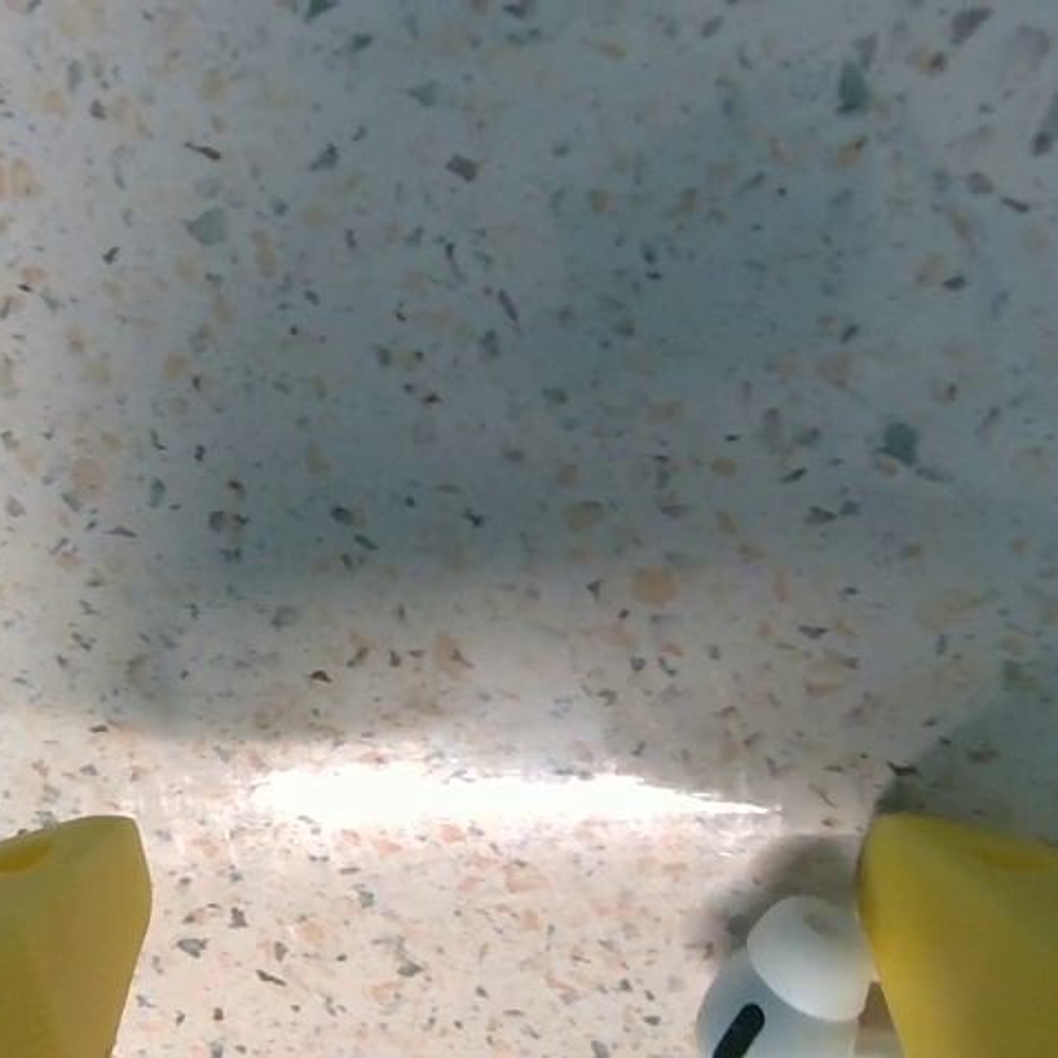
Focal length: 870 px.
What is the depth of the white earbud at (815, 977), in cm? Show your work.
True size: about 1.6 cm
Edges: (717, 977), (871, 977)
Size in pixels = 871 - 717 = 154 px
Distance from the camera = focal length * true size / size in pixels = 870 * 1.6 / 154 = 9.0 cm
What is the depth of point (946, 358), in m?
0.08
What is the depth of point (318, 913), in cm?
11.2
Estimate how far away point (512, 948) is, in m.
0.11
